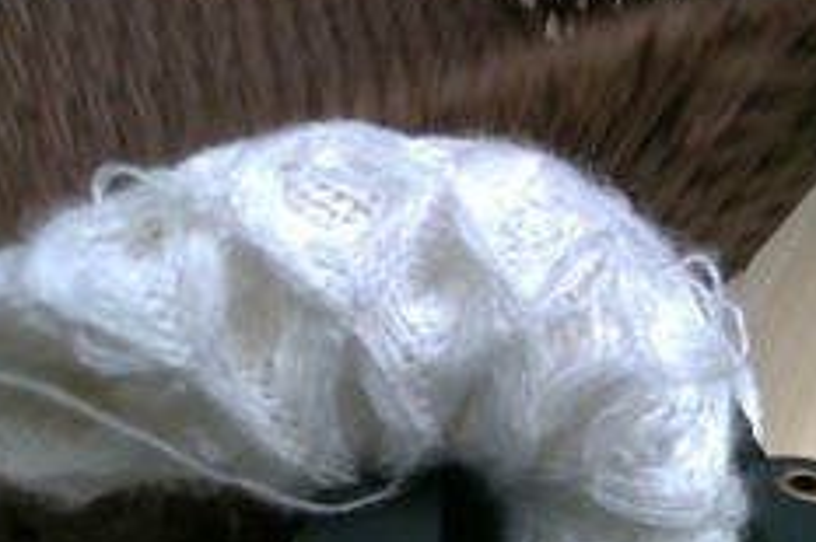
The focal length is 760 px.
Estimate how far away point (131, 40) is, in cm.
22.9
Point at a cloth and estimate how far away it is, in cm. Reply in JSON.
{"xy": [404, 309], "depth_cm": 6.0}
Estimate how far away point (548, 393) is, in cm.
6.1
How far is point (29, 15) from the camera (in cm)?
22.8
